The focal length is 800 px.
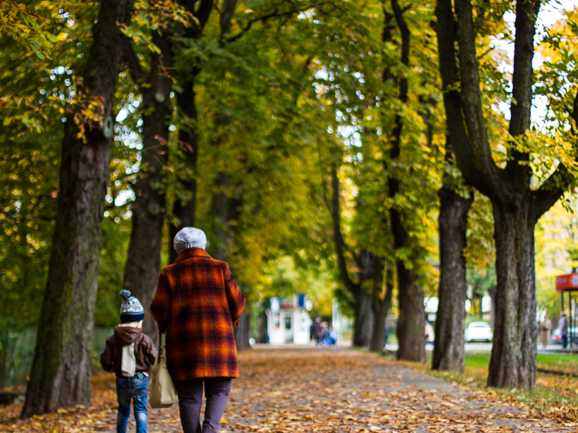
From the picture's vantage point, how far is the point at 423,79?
17.8 meters

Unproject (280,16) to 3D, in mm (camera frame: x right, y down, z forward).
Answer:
(-188, -4238, 16966)

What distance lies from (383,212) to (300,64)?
6495 millimetres

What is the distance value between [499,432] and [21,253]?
46.1ft

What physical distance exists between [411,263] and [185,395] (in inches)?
615

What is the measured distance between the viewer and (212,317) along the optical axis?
690 cm

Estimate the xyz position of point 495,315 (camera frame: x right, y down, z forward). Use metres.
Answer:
(3.39, 1.63, 12.99)

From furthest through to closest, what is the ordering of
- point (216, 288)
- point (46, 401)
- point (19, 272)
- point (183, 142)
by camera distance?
point (19, 272) > point (183, 142) > point (46, 401) > point (216, 288)

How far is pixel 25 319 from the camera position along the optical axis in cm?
1900

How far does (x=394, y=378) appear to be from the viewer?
16206 millimetres

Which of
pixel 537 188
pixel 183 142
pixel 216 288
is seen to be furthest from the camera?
pixel 183 142

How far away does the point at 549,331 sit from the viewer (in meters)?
43.5

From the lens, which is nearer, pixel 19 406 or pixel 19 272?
pixel 19 406

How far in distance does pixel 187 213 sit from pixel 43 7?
8.37 meters

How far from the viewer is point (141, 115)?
15.5 m

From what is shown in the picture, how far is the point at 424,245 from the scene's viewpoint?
22.5 meters

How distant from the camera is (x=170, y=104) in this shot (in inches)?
614

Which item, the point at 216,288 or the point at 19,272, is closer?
the point at 216,288

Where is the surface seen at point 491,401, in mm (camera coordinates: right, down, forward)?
(2820, 2574, 11007)

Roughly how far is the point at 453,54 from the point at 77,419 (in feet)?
28.1

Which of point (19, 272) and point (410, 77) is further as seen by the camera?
point (19, 272)

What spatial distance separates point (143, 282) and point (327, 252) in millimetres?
21507

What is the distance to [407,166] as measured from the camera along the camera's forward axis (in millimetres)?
19108
